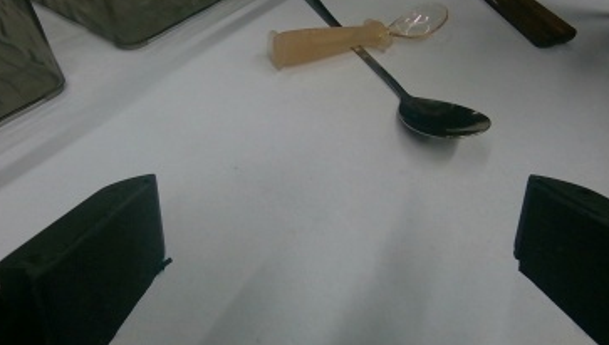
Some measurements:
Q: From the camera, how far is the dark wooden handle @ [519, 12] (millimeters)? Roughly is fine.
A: 276 mm.
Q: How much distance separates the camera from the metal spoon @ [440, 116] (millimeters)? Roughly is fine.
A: 179 mm.
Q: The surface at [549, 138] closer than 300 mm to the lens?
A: Yes.
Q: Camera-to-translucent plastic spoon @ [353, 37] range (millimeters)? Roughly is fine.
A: 223 mm.
